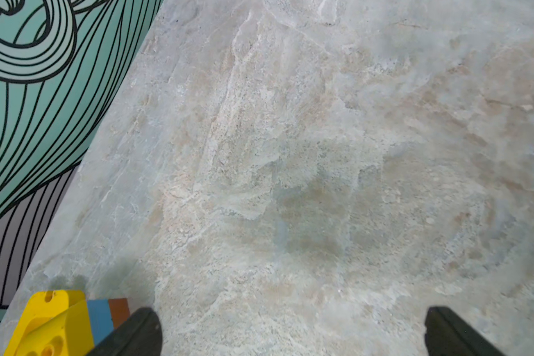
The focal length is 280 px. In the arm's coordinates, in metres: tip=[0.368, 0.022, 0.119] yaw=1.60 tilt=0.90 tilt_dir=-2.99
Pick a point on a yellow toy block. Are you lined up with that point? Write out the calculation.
Yellow toy block: pixel (40, 344)
Spot straight below the gripper: (318, 308)
Offset right in the picture ≈ -0.154 m
Offset up in the picture ≈ -0.016 m
Picture right, in the arm's axes = (cos(yaw), sin(yaw)) = (cos(1.60), sin(1.60)) = (-0.029, 1.000)
Picture up, in the arm's axes = (-sin(yaw), cos(yaw)) = (-1.000, -0.029)
Move = offset right * picture right + offset up * picture up = -0.154 * (-0.029, 1.000) + (-0.016) * (-1.000, -0.029) = (0.020, -0.154) m
New position = tip + move = (0.368, 0.022) + (0.020, -0.154) = (0.388, -0.132) m
Distance to move = sqrt(0.020^2 + (-0.154)^2) = 0.155 m
Lined up (within 0.02 m)? 0.155 >= 0.02, so no
